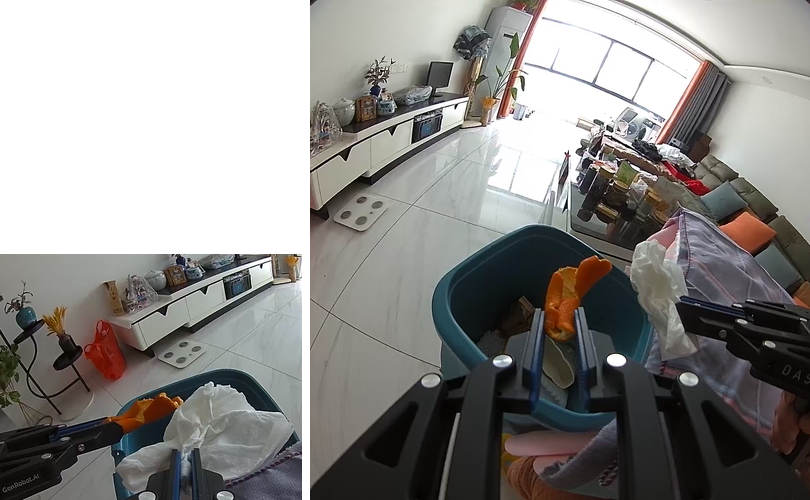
(1) Need depth of the surface at (108, 466) from the camera. Roughly is fine. Answer in a sentence.
Solution: In camera coordinates, the surface at (108, 466) has a depth of 3ft.
(2) Which of the crumpled white tissue located at (221, 426) or the surface at (78, 269) is the shorter distance from the camera? Answer in a sentence.
Solution: The crumpled white tissue located at (221, 426) and the surface at (78, 269) differ in depth, and the closer of them is the crumpled white tissue located at (221, 426).
(3) Distance of the surface at (118, 322) from the lens? Roughly is fine. Answer in a sentence.
Solution: Measured from the camera, the surface at (118, 322) is 5ft away.
(4) Compared with the surface at (298, 381), is the surface at (54, 412) farther from the camera? Reply YES or NO.
Solution: YES.
